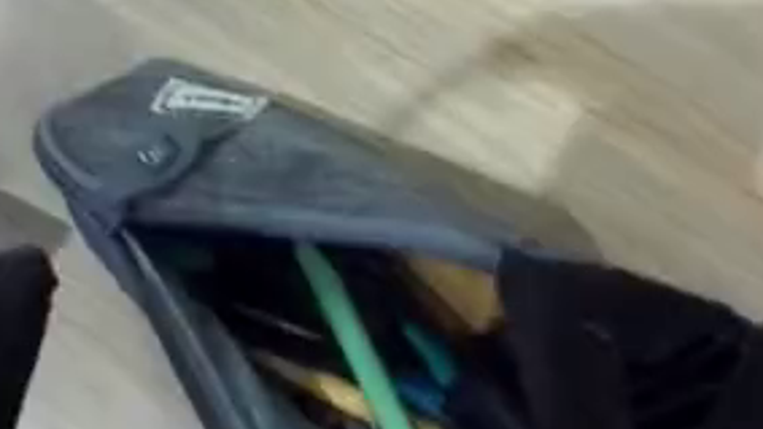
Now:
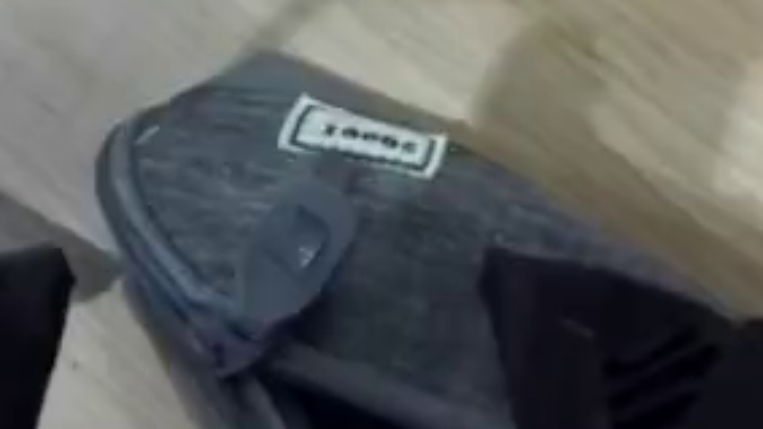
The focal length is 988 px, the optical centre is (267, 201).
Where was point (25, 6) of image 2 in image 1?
out of view
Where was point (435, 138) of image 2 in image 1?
[258, 98]
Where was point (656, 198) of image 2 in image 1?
[430, 134]
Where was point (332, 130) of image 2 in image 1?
[189, 98]
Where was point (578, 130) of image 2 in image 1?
[373, 93]
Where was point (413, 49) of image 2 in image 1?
[259, 48]
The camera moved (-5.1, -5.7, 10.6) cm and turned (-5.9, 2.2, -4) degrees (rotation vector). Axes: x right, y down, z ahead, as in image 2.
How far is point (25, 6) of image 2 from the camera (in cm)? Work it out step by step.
Same point in image 1: out of view, so can't triangulate
Estimated depth ≈ 29.1 cm
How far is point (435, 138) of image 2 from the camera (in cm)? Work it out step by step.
Same point in image 1: (258, 98)
Lens distortion: small
Without the rotation = (258, 98) rotated by (5.9, -2.2, 4) degrees = (230, -8)
Parallax in x = 230 - 435 = -205 px
Pixels from centre = 230 - 267 = -37 px
Depth = (focal length · move right - pixels from centre · move ahead) / parallax = (988 · (-5.1) - (-37) · 10.6) / (-205) = (-5038.8 - (-392.2)) / (-205) = -4646.6 / (-205) = 22.7 cm
